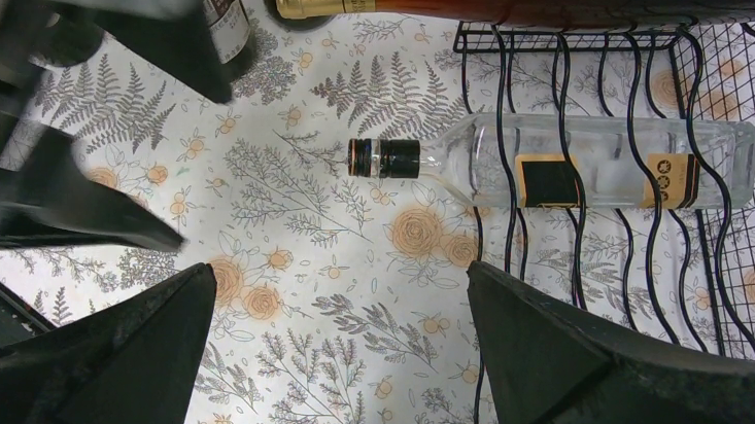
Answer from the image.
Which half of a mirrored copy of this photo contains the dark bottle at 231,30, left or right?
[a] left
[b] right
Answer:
[b]
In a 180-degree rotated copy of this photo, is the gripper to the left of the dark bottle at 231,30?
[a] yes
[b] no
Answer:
[a]
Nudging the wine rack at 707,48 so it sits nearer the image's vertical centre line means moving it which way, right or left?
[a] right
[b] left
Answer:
[b]
